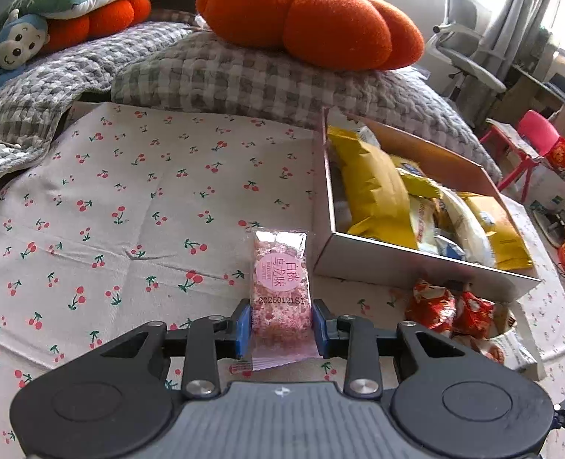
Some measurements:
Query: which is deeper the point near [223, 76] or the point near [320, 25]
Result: the point near [223, 76]
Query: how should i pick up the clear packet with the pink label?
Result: grip it gently by its sides so you don't crush what's inside or tear the wrapper.
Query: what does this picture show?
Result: a gripper is reaching toward a small packaged snack on a cherry-print cloth, beside an open box of wrapped items.
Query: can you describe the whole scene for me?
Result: a black gripper is at the bottom of the view, with a clear packet with a pink label between its fingers on a cloth printed with red cherries. to the right there's an open box holding yellow and white packets, with some shiny red wrapped items in front of it. behind that are grey checked fabric, big orange plush shapes, a grey office chair and some red seating.
